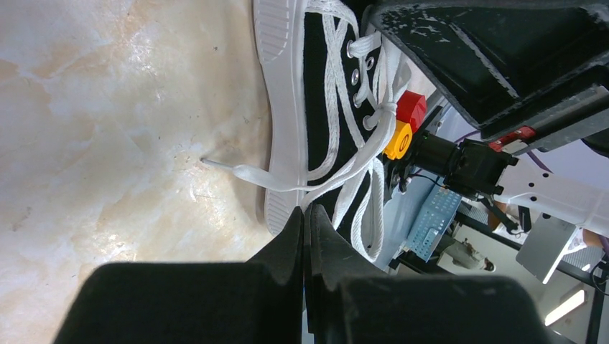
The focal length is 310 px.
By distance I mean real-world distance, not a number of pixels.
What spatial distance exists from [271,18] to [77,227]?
0.131m

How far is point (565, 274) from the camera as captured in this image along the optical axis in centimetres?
451.8

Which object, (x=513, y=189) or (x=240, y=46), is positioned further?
(x=513, y=189)

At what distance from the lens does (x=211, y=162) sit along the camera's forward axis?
182mm

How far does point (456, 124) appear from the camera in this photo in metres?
0.761

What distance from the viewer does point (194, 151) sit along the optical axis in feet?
0.557

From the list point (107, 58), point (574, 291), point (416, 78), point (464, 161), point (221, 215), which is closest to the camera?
point (107, 58)

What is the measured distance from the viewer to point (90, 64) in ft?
0.371

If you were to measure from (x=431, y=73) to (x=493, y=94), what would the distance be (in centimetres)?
3.2

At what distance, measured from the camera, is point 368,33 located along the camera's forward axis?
16.3cm

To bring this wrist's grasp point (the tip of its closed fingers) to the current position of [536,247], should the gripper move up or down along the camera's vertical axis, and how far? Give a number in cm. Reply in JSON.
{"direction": "down", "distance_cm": 23.9}

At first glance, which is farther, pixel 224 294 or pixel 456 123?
pixel 456 123

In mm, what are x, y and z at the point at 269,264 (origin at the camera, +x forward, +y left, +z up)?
(78, 10, -23)

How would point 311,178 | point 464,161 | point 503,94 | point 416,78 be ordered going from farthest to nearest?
point 464,161 → point 416,78 → point 311,178 → point 503,94

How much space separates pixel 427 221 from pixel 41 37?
92.5 centimetres

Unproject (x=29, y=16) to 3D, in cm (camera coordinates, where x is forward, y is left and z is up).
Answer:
(9.5, 8.7, 4.8)

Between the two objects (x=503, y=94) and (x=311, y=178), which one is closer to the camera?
(x=503, y=94)

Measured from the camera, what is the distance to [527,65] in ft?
0.468

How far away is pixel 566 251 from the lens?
0.958 m

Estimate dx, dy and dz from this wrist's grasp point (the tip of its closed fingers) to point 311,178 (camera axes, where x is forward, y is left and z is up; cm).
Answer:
(3.7, -0.1, 1.5)

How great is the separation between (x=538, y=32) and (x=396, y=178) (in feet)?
1.301

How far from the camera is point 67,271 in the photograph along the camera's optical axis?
14.0 cm

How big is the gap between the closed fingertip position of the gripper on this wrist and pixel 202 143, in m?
0.073

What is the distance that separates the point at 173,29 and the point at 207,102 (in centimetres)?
4.0

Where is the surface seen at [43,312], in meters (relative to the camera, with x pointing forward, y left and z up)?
(0.140, 0.121, -0.064)

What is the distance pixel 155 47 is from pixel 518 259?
4.312ft

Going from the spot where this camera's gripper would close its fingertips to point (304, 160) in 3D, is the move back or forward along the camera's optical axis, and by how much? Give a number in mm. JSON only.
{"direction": "forward", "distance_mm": 34}
